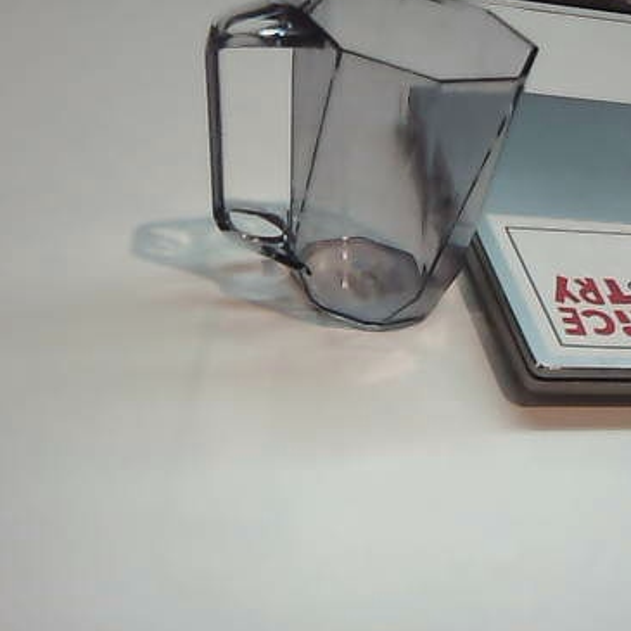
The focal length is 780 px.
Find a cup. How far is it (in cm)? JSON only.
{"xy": [372, 156], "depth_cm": 25.1}
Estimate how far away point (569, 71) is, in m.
0.541
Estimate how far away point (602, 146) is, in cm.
41.7
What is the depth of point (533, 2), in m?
0.637
